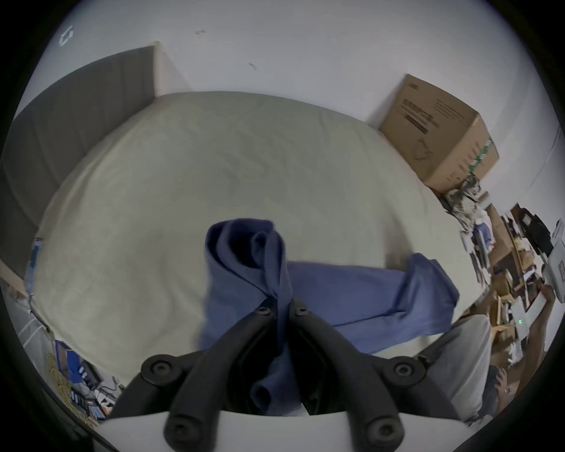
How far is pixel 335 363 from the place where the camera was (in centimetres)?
4.8

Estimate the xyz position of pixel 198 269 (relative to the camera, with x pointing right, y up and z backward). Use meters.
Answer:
(-0.129, -0.066, -0.233)

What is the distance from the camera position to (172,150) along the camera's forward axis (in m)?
0.371

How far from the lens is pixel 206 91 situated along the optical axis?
74.4 centimetres

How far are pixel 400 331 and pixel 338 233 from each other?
0.228 m

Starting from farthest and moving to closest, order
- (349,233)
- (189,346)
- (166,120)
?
(166,120), (349,233), (189,346)

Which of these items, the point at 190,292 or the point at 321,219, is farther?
the point at 321,219

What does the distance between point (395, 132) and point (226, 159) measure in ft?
3.480

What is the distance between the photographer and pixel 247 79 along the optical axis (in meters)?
0.721

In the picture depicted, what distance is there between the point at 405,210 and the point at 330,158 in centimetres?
29.5

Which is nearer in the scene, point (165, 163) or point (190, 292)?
point (190, 292)

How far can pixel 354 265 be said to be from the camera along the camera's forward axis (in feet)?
0.975

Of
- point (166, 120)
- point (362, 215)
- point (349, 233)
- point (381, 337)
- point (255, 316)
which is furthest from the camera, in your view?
point (166, 120)

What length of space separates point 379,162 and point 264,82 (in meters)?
0.771

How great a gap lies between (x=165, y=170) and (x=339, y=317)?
18.23 inches

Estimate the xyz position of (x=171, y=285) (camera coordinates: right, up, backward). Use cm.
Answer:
(-16.6, -8.9, -20.9)

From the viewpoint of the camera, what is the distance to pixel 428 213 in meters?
0.494

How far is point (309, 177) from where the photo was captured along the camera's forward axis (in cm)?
40.8

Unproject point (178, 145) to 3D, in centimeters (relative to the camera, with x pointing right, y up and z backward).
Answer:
(-29.5, 23.0, -38.9)

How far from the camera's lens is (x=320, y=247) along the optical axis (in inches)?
11.98

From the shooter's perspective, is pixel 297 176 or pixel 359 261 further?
pixel 297 176

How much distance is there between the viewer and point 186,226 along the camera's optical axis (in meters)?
0.266

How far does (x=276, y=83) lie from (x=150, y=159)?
834mm
